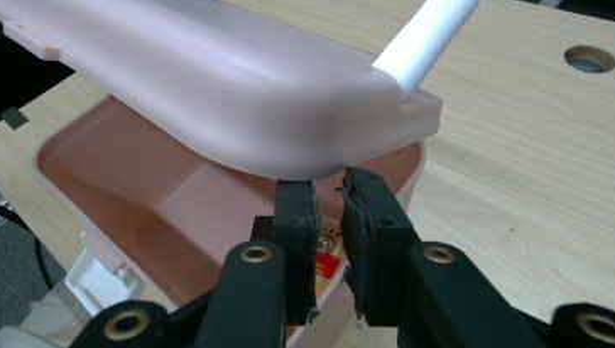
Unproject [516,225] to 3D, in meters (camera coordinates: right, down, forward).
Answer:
(0.174, 0.043, 0.311)

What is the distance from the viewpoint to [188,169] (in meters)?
0.362

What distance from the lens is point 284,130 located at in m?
0.084

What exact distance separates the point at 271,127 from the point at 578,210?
333 millimetres

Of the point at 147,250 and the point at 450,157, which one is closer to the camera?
the point at 147,250

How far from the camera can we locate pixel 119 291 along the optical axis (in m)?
0.191

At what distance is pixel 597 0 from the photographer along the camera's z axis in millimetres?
1465

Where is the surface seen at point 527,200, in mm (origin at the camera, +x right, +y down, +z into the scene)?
(191, 23, 324)

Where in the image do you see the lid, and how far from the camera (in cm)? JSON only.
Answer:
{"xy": [217, 80], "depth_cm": 8.4}

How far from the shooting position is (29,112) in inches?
18.21

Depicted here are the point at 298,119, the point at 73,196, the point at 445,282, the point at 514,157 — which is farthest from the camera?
the point at 514,157

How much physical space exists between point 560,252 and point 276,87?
0.307 meters

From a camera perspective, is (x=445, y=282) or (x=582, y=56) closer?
(x=445, y=282)

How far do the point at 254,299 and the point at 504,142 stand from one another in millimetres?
368

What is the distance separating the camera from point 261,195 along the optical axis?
34.8 cm

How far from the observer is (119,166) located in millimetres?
295

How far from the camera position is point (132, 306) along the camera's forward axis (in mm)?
59

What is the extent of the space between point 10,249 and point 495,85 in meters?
1.317
